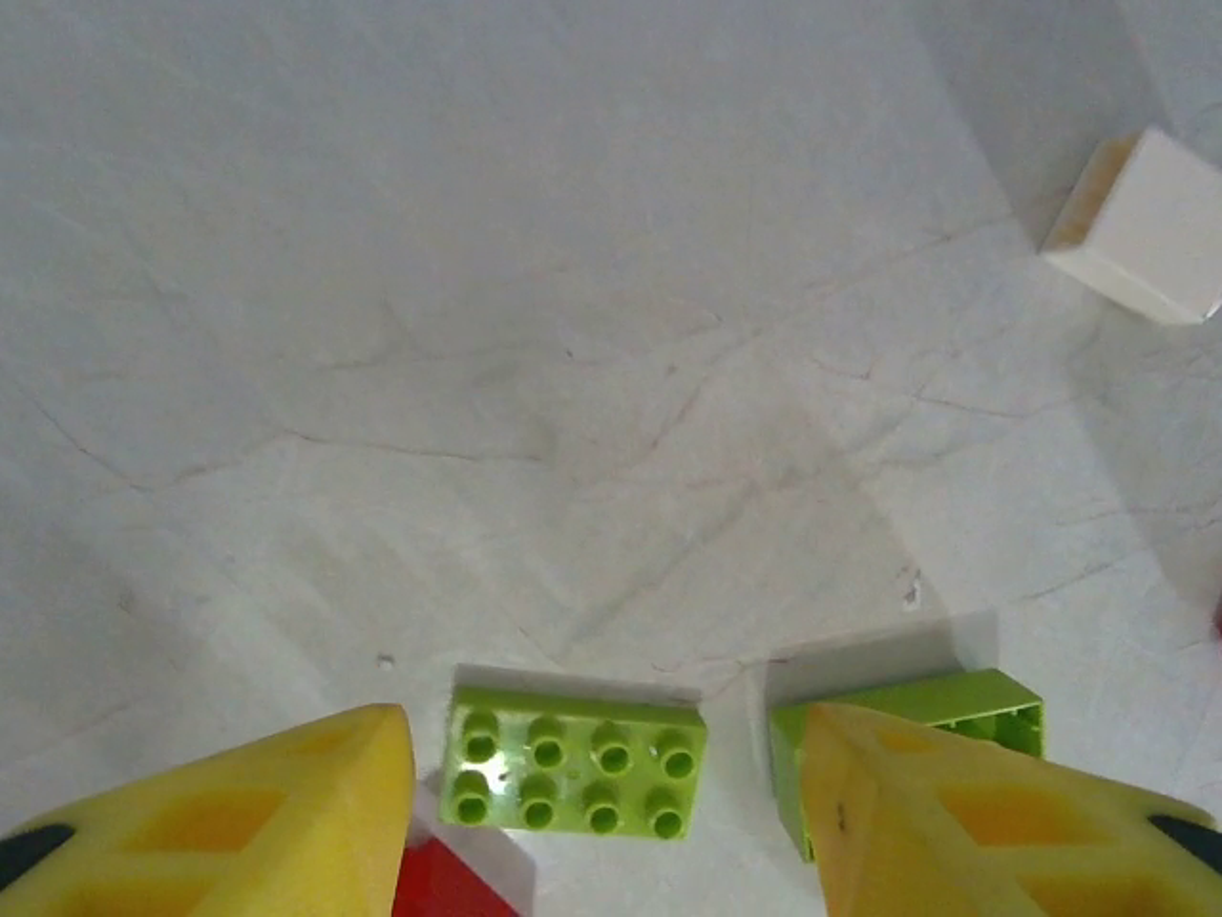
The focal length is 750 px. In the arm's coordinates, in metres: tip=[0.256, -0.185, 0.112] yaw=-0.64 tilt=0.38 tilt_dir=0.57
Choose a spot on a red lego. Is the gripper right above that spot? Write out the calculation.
Red lego: pixel (440, 887)
Where the gripper would land: (548, 568)
Gap right in the image ~ -0.028 m
Gap up in the image ~ -0.075 m
Image right, in the arm's axes = (cos(yaw), sin(yaw)) = (cos(-0.64), sin(-0.64)) = (0.802, -0.597)
Image up, in the arm's axes = (-sin(yaw), cos(yaw)) = (0.597, 0.802)
Move = gap right * image right + gap up * image up = -0.028 * (0.802, -0.597) + (-0.075) * (0.597, 0.802) = (-0.067, -0.043) m
Goal = tip + move = (0.256, -0.185) + (-0.067, -0.043) = (0.189, -0.228) m
Distance to move = sqrt((-0.067)**2 + (-0.043)**2) = 0.080 m
Lined up (within 0.02 m)? 0.080 >= 0.02, so no
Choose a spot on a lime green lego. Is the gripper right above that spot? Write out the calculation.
Lime green lego: pixel (537, 763)
Where the gripper would land: (548, 568)
Gap right in the image ~ -0.004 m
Gap up in the image ~ -0.043 m
Image right, in the arm's axes = (cos(yaw), sin(yaw)) = (cos(-0.64), sin(-0.64)) = (0.802, -0.597)
Image up, in the arm's axes = (-sin(yaw), cos(yaw)) = (0.597, 0.802)
Move = gap right * image right + gap up * image up = -0.004 * (0.802, -0.597) + (-0.043) * (0.597, 0.802) = (-0.029, -0.032) m
Goal = tip + move = (0.256, -0.185) + (-0.029, -0.032) = (0.227, -0.217) m
Distance to move = sqrt((-0.029)**2 + (-0.032)**2) = 0.043 m
Lined up (within 0.02 m)? 0.043 >= 0.02, so no
